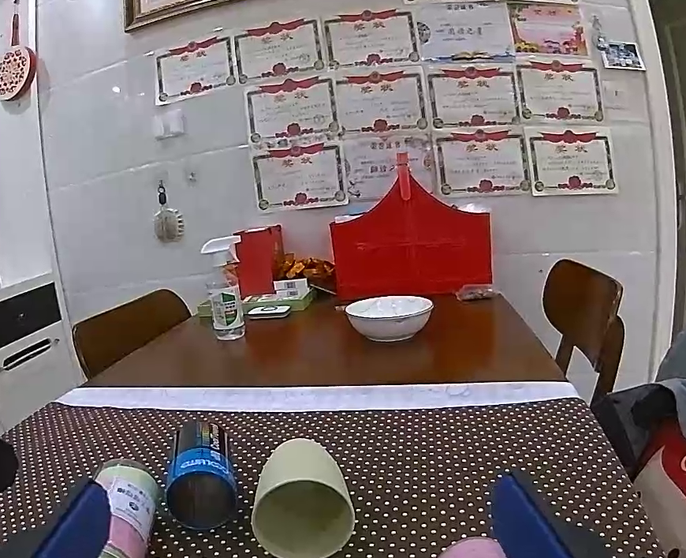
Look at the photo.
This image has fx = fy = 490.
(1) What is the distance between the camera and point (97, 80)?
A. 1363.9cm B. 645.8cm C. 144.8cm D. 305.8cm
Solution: C
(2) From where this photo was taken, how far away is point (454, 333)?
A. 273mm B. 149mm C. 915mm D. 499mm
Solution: C
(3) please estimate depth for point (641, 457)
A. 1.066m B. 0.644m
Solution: B
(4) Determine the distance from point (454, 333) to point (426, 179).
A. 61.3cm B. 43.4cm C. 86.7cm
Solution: A
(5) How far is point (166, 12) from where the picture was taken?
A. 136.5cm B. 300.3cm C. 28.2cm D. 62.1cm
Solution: A
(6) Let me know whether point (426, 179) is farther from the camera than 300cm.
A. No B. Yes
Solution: A
